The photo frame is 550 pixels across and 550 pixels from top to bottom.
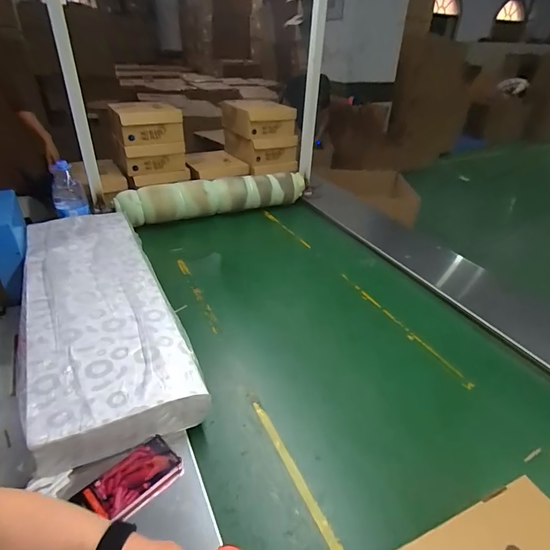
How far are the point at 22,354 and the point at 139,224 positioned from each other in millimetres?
740

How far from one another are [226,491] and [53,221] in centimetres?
96.6

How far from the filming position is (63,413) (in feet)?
2.028

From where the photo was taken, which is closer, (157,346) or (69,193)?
(157,346)

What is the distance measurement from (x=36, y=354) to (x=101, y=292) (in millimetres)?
203

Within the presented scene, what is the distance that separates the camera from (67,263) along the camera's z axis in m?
1.001

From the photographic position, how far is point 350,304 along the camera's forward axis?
1113mm

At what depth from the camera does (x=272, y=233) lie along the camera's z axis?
1476 millimetres

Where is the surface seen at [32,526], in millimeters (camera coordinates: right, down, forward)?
(-209, 218, 326)

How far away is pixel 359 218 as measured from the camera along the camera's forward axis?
1746 millimetres

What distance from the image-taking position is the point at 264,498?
2.064ft

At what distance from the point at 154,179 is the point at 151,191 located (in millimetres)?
57

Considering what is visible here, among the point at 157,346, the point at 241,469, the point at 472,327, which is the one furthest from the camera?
the point at 472,327

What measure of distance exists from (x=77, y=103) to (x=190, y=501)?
3.773ft

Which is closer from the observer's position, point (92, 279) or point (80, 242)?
point (92, 279)

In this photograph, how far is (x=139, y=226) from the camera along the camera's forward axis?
1393 mm

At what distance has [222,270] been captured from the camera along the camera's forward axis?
122.5 centimetres

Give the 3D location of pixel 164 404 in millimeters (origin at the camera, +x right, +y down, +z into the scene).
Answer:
(-191, 224, 654)

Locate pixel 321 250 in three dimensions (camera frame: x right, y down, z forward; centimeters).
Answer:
(16.8, -8.9, 137.3)

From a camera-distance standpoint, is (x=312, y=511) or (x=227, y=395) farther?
(x=227, y=395)

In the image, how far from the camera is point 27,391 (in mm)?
654

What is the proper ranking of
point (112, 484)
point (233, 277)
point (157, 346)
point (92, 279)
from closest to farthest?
point (112, 484), point (157, 346), point (92, 279), point (233, 277)

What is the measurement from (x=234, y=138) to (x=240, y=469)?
4.408 feet
